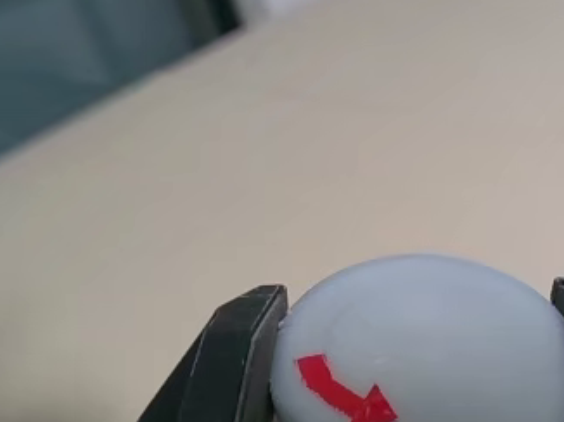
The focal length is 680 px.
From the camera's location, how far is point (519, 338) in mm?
103

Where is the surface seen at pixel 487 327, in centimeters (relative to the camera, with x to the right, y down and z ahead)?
(3.3, 1.9, 10.5)

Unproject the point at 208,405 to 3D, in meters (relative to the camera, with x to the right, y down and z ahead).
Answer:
(-0.009, 0.025, 0.088)

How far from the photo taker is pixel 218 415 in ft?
0.281

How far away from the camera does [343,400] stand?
0.320 feet

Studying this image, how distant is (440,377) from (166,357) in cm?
27.5

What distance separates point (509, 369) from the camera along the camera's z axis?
0.322ft

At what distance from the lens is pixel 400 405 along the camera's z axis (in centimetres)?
9.6

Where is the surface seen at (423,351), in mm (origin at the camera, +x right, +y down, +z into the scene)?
(22, 22, 102)

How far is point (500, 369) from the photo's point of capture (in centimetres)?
9.8

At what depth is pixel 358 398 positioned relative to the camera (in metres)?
0.097

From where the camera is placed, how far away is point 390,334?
10.6 cm

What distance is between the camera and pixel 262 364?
10.2 centimetres
